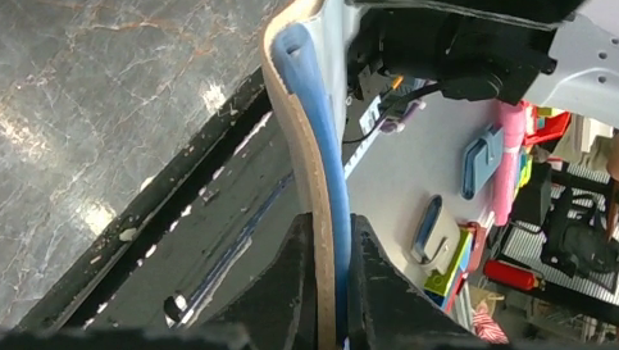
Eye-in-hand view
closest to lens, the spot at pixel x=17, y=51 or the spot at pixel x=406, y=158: spot at pixel x=17, y=51
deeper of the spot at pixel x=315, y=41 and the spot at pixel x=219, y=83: spot at pixel x=219, y=83
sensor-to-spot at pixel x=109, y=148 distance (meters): 0.30
